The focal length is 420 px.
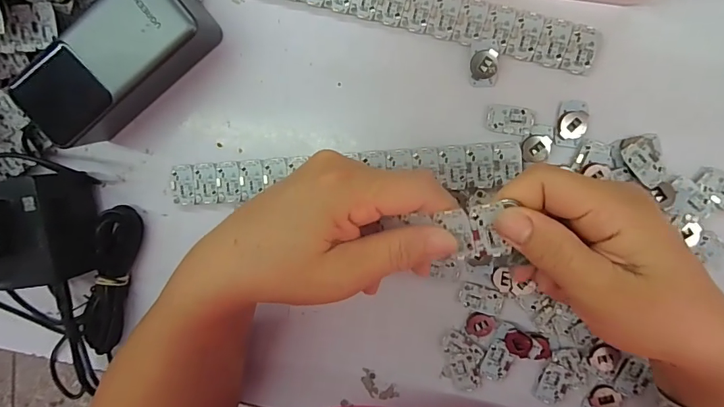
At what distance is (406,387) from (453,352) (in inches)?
1.88

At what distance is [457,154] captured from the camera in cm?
28.7

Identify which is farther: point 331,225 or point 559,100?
point 559,100

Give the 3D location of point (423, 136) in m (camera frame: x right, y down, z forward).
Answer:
(0.043, -0.047, 0.292)

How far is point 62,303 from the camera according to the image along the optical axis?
32.0cm

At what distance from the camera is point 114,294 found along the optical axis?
0.33 metres

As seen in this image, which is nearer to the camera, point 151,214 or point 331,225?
point 331,225

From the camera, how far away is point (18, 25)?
28.0 cm

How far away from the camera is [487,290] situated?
0.30 meters

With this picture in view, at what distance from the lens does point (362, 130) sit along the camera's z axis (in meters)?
0.30

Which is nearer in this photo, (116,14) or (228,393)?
(116,14)

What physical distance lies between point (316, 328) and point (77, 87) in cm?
23.2

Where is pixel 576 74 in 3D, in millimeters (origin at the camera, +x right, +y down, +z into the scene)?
(139, -84, 270)

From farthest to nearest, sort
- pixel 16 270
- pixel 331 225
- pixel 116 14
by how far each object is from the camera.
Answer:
pixel 16 270 → pixel 116 14 → pixel 331 225

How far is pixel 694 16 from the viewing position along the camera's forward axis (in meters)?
0.26

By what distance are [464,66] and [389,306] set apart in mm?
178

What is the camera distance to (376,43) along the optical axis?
0.941 feet

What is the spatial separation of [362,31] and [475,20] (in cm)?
7.6

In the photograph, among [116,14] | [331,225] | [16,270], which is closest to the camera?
[331,225]

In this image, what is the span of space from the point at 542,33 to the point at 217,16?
22.5 cm

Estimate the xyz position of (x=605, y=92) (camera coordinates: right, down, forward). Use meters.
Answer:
(0.158, -0.073, 0.270)

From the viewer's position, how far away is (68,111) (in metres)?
0.28

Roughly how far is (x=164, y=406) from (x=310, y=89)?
0.743 feet
